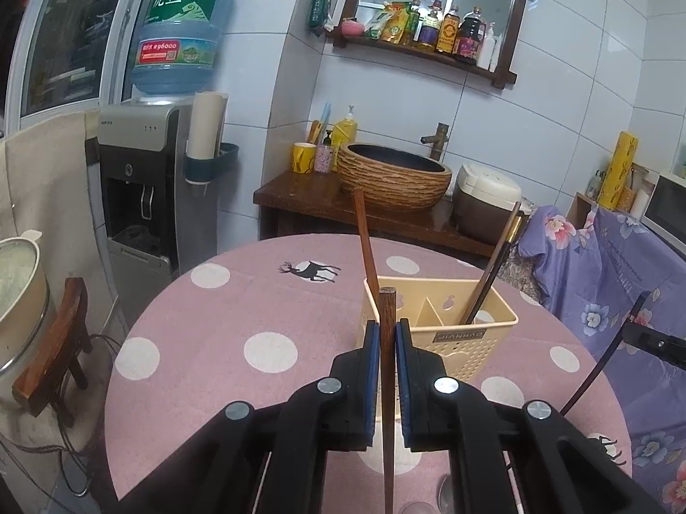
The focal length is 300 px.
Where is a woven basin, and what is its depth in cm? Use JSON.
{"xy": [395, 174], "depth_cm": 80.4}
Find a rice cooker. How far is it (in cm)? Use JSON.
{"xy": [487, 203], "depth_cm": 77.6}
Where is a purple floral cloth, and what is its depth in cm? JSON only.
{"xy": [630, 291], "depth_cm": 76.6}
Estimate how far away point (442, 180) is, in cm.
87.1
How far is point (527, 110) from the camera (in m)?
1.073
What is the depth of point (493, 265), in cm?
30.7
